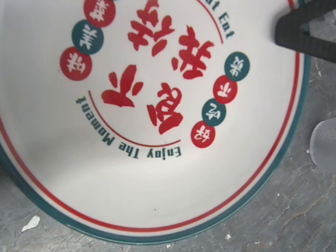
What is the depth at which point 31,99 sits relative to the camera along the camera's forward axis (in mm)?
134

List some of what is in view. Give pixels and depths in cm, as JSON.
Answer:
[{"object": "plate", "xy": [140, 74], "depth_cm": 16.0}]

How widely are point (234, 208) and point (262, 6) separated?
13.1cm

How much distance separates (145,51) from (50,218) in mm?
116

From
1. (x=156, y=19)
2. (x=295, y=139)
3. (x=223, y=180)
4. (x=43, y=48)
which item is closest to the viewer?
(x=43, y=48)

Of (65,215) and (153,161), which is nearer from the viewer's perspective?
(65,215)

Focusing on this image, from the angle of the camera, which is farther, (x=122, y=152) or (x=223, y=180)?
(x=223, y=180)

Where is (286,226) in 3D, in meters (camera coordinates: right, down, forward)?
(0.123, 0.099, 0.270)

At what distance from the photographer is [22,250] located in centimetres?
14.6

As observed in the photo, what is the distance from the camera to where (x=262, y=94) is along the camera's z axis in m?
0.186

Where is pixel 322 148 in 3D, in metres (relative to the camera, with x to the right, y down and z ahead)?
(0.159, 0.023, 0.271)

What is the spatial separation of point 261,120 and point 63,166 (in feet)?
0.458

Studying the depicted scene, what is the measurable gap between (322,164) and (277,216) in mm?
74

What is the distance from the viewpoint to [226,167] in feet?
0.617

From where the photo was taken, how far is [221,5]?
0.166m

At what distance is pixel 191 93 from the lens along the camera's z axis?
174 millimetres

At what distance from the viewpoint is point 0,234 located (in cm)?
14.0

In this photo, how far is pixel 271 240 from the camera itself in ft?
0.853
